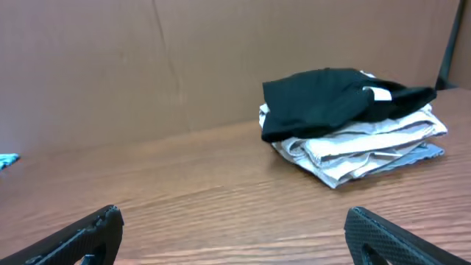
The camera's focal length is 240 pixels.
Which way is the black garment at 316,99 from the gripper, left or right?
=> right
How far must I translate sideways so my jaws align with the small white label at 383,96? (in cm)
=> 21.0 right
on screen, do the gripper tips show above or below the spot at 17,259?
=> above
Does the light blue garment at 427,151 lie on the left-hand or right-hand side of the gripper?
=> right
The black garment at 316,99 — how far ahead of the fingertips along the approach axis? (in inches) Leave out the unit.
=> 12.8
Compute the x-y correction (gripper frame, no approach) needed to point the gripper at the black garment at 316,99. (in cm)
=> 14.2 right; 5.0 down
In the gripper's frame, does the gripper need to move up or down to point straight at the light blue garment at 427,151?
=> down
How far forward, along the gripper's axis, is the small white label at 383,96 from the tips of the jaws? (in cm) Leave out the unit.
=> 25.4
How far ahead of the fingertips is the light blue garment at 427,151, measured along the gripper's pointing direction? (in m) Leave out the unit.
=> 0.257
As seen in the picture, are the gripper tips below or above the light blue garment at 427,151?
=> below
